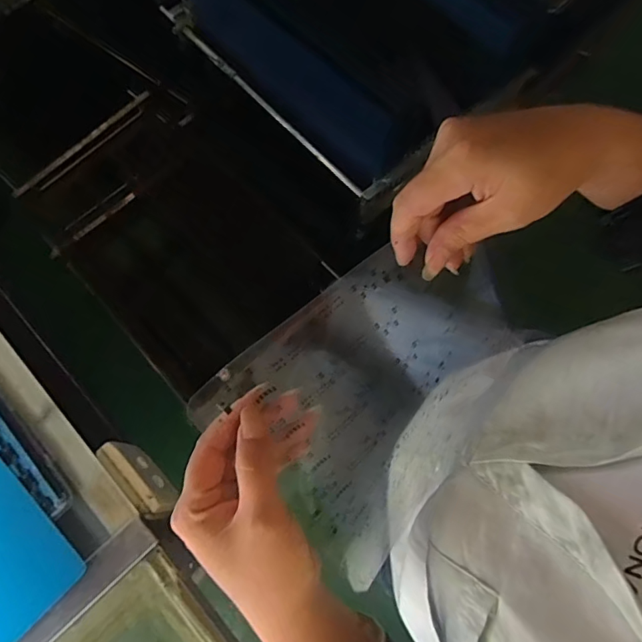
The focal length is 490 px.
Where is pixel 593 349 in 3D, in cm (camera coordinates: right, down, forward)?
(15.5, 1.6, 27.7)

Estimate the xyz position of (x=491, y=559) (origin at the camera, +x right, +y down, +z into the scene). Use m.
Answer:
(0.088, 0.123, 0.253)

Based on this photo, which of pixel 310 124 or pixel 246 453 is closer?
pixel 246 453

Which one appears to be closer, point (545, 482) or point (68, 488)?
point (545, 482)

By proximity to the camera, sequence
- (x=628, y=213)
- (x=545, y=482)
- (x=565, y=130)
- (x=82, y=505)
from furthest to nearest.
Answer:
1. (x=82, y=505)
2. (x=628, y=213)
3. (x=565, y=130)
4. (x=545, y=482)

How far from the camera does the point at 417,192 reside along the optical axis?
0.903ft

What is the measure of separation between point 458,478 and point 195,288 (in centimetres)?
88.9

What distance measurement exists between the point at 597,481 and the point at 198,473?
205 millimetres

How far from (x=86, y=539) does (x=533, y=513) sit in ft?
1.231

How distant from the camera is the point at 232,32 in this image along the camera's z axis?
0.883 m

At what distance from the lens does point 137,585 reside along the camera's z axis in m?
0.424

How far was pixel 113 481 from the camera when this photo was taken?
456 mm

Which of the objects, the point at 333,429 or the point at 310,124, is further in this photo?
the point at 310,124

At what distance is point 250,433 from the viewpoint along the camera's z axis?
0.896 ft

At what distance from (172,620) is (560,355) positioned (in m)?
0.378

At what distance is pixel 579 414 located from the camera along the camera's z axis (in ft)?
0.873

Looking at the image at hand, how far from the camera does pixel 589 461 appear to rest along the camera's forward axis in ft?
0.794

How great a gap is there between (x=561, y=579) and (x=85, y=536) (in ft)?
1.267

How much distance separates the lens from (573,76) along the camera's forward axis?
60.58 inches

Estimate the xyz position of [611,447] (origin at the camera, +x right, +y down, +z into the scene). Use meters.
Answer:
(0.144, 0.063, 0.242)

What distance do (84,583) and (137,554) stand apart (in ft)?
0.157

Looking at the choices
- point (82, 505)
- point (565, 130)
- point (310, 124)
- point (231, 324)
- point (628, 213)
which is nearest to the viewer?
point (565, 130)

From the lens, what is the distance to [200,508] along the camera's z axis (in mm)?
266
